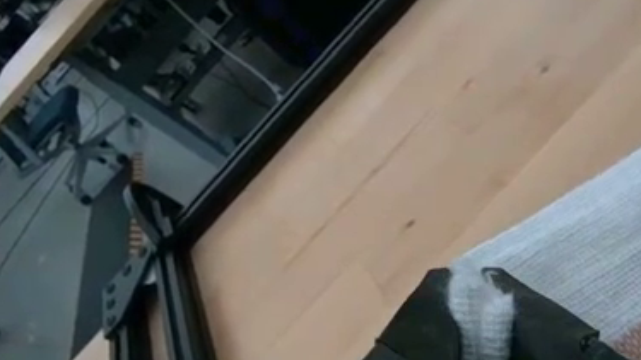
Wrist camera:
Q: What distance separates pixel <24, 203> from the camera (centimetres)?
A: Approx. 423.7 centimetres.
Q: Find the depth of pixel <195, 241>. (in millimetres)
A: Approx. 494 millimetres.
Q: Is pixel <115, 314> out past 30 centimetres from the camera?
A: Yep.
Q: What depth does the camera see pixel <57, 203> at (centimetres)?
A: Approx. 373.1 centimetres.
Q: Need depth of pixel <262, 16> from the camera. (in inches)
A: Approx. 97.7 inches.
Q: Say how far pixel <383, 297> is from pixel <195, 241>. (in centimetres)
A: Approx. 24.4 centimetres.
